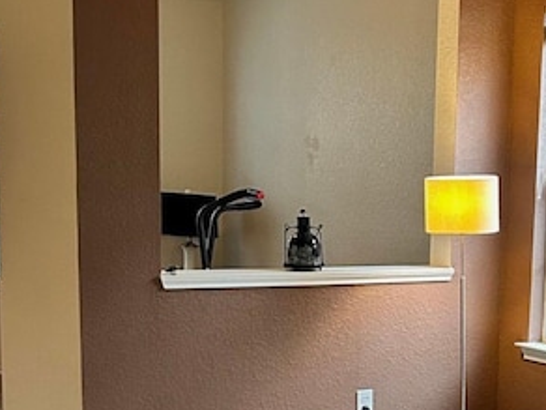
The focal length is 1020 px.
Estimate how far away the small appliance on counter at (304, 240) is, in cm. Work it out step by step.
Opposite edges: (304, 209), (304, 271)
Physical span ≈ 26.4 cm
Span in the image = 271 - 209 = 62 px
Depth = focal length × physical span / span in the image = 1020 × 26.4 / 62 = 434.3 cm
